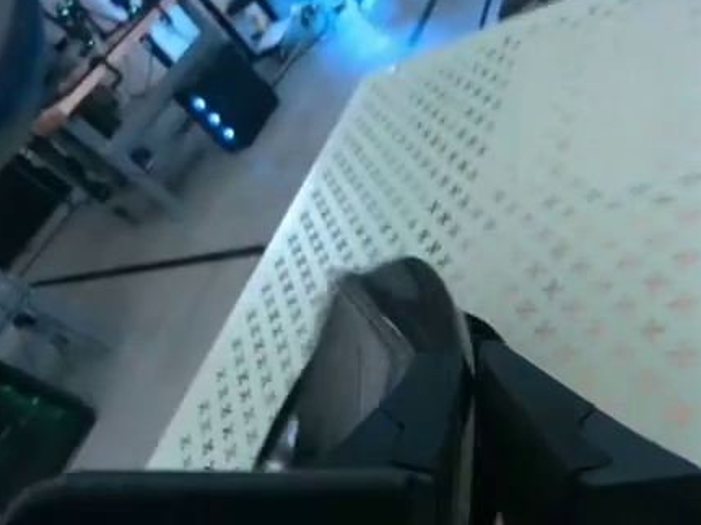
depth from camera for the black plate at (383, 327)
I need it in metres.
Depth: 0.12 m.
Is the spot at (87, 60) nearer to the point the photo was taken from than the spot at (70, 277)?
yes
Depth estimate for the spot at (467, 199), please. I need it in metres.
I'd say 0.22 m.
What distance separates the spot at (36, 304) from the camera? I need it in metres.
The spot at (36, 304) sits about 2.63 m away.
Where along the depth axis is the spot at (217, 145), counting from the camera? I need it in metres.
3.70 m.
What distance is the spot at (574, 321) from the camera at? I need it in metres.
I'd estimate 0.15 m.
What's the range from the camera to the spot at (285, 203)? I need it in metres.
I'd say 2.59 m.
